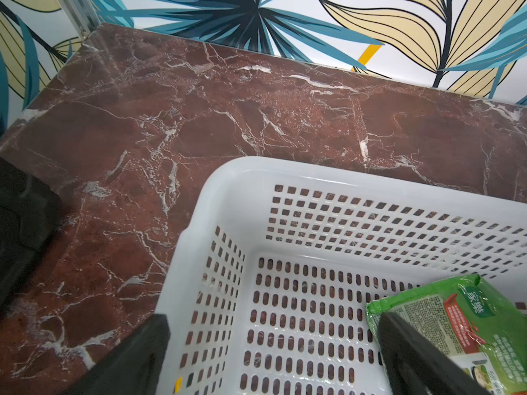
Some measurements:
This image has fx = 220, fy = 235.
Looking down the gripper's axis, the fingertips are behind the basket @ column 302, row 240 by 11.9 cm.
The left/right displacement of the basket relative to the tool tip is 3.1 cm right.
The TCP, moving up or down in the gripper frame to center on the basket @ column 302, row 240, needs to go 5.1 cm down.
